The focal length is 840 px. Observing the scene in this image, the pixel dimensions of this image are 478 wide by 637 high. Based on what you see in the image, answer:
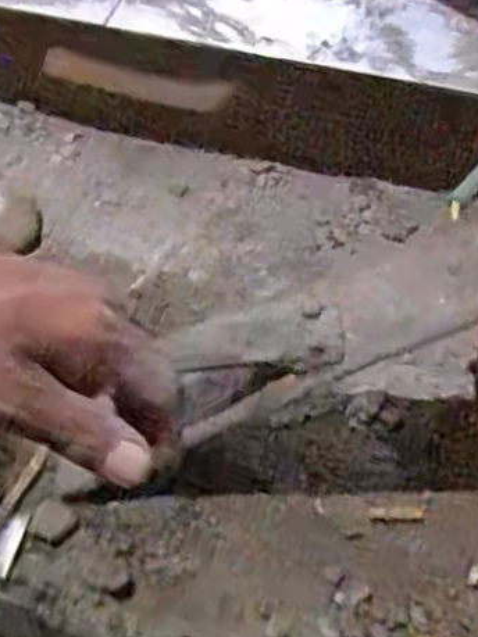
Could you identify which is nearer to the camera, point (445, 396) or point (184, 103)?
point (445, 396)

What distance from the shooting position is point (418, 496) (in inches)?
26.66

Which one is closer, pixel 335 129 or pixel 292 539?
pixel 292 539

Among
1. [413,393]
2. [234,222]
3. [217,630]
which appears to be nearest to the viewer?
[217,630]

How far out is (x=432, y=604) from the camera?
0.634 metres

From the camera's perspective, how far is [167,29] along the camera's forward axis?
78.9 cm

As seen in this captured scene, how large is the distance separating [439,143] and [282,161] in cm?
17.0

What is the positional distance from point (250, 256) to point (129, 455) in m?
0.461

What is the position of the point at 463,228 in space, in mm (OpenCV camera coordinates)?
(158, -65, 591)

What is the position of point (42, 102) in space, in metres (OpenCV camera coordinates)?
(-0.223, -0.246, 0.920)

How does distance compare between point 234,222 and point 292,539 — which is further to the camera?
point 234,222

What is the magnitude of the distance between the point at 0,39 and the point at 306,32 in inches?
13.59

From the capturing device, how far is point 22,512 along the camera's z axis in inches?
26.33

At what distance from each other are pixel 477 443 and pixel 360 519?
0.121 metres

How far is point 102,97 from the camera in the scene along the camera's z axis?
0.898 m

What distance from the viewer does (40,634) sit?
24.58 inches

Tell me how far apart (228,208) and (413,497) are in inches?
12.99

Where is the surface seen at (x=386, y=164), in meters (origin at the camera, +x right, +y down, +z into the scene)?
(0.149, -0.157, 0.837)

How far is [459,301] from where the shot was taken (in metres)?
0.571

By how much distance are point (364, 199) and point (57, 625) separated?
0.473 meters

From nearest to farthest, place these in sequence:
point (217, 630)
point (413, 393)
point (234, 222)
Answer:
point (217, 630) < point (413, 393) < point (234, 222)

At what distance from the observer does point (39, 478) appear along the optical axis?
2.222 ft

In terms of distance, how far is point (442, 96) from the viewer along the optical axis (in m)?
0.746
